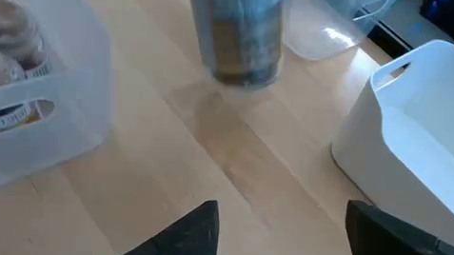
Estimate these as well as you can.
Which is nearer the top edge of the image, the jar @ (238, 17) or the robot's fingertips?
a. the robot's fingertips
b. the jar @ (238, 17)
b.

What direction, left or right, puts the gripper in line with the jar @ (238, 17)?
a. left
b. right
a.

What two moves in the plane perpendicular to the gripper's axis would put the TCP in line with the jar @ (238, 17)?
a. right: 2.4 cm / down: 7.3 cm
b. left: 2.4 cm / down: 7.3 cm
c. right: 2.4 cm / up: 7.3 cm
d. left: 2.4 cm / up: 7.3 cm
d.

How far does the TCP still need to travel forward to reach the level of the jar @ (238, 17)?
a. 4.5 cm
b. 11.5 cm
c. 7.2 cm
b.

